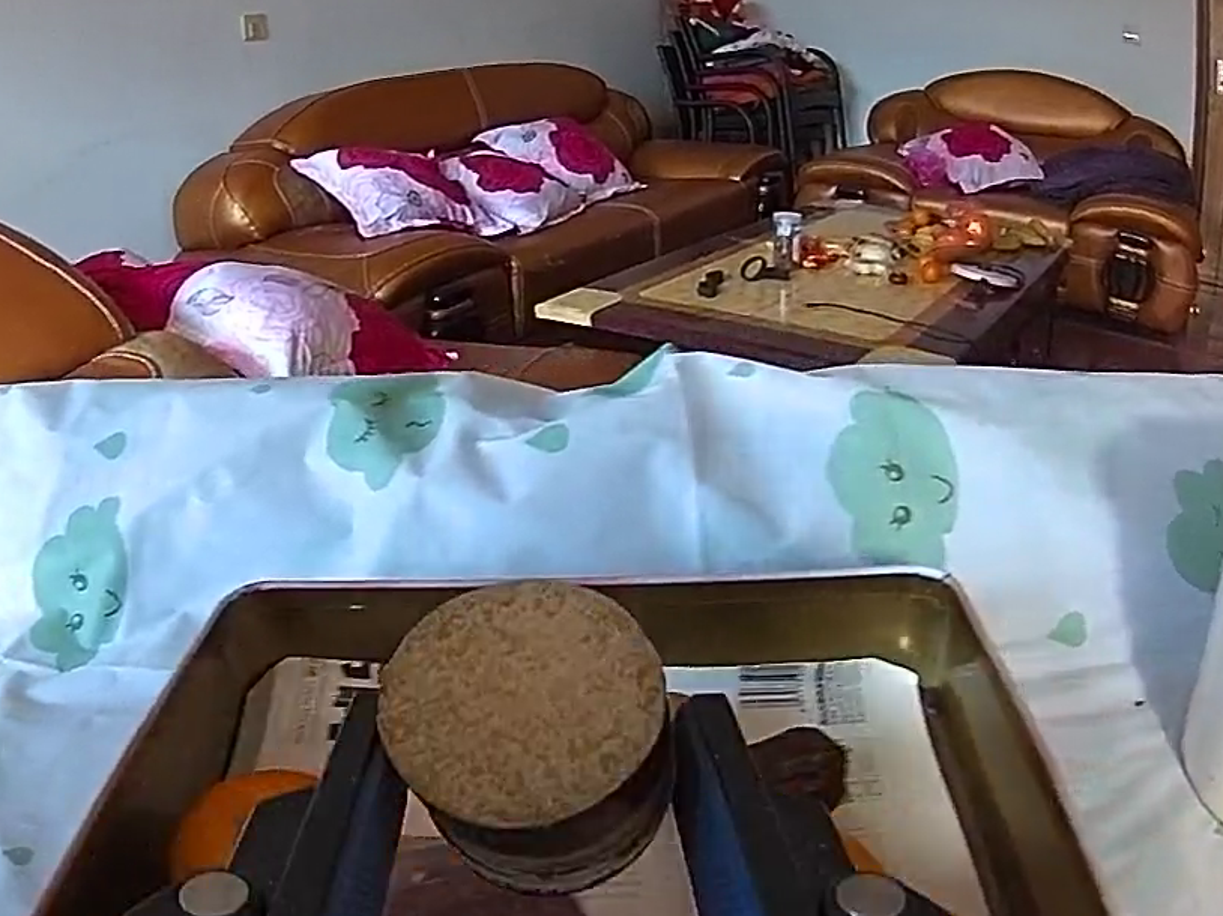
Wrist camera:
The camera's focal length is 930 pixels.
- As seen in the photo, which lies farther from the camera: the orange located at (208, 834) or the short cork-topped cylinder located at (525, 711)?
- Probably the orange.
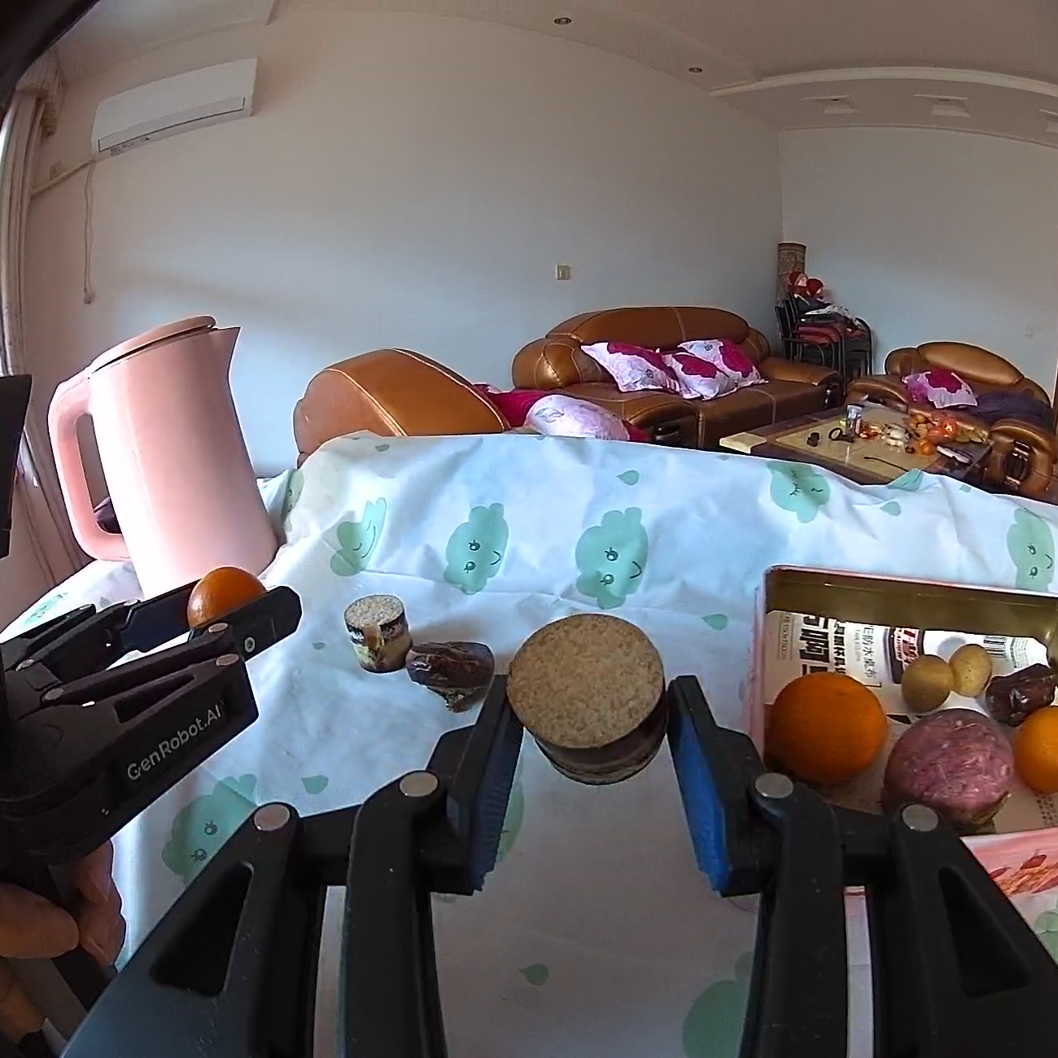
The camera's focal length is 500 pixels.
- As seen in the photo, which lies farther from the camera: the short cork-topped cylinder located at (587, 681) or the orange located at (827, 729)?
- Probably the orange.
